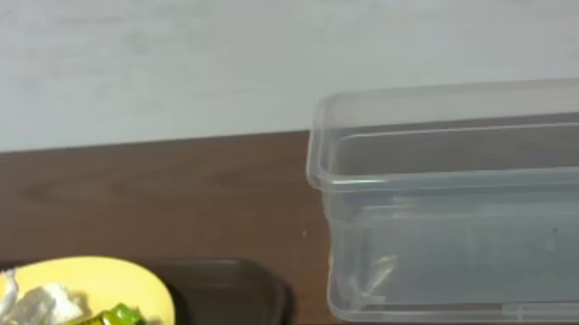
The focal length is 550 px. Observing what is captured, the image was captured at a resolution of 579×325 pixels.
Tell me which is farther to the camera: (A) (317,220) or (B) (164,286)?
(A) (317,220)

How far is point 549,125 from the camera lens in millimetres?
384

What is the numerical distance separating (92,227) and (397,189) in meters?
0.306

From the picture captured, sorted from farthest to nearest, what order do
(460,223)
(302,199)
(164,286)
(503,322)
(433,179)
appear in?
(302,199)
(164,286)
(460,223)
(503,322)
(433,179)

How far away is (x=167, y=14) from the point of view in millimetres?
590

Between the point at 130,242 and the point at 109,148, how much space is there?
21.5 cm

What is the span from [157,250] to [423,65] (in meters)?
0.333

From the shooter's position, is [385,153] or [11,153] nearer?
[385,153]

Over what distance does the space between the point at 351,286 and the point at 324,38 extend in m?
0.307

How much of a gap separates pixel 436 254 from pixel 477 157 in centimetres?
9.7

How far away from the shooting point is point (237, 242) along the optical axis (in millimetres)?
440

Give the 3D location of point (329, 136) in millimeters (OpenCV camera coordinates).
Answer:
(26, -16, 356)

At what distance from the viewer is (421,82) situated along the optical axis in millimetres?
594

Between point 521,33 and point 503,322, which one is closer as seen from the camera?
point 503,322

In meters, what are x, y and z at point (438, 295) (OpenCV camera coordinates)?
(0.092, 0.082, 0.331)

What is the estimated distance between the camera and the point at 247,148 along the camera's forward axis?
23.63 inches

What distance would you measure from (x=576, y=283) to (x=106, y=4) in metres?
0.508

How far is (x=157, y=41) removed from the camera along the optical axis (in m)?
0.603

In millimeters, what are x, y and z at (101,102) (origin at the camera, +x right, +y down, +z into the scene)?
(-208, -65, 640)

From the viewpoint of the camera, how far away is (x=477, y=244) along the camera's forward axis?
1.108 ft

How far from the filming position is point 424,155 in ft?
1.328

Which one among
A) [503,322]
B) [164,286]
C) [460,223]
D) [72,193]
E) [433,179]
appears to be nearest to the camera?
[433,179]

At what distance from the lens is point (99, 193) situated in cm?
55.0
